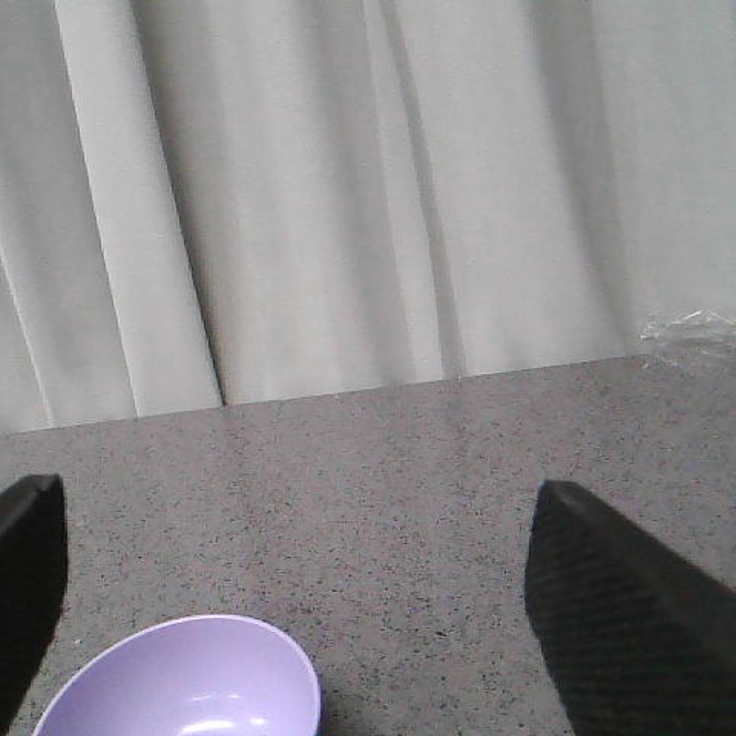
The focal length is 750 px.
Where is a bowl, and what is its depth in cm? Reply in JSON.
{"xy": [184, 681], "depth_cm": 40.3}
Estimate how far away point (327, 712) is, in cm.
40.6
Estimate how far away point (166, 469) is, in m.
0.688
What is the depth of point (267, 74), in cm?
70.9
